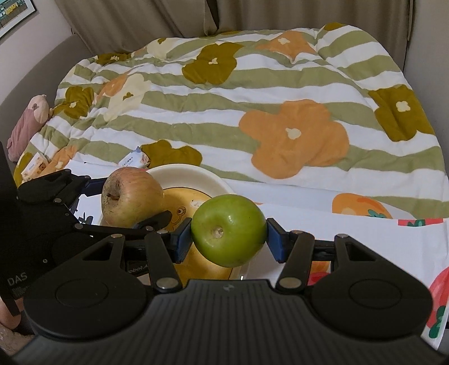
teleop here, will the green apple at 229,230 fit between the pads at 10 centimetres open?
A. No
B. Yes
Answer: B
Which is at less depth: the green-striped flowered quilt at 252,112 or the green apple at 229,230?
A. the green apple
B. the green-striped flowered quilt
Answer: A
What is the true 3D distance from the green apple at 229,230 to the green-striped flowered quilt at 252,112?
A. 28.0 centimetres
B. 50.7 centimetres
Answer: B
